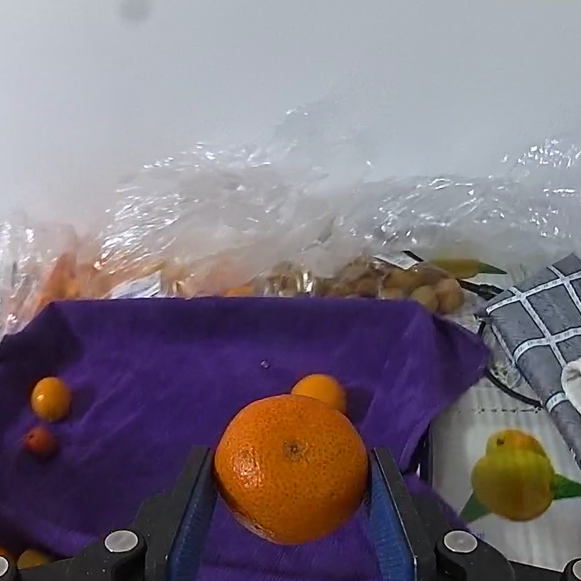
- width (the larger tangerine): 4 centimeters.
- straight-line distance the kumquat at (x=50, y=397) to the checked cloth at (x=557, y=326): 36 centimeters.
- Distance (the small reddish fruit at (x=40, y=443), the larger tangerine at (x=290, y=468)): 24 centimeters.
- front-most of the kumquat, the larger tangerine: The larger tangerine.
- the small reddish fruit observed depth: 26 centimeters.
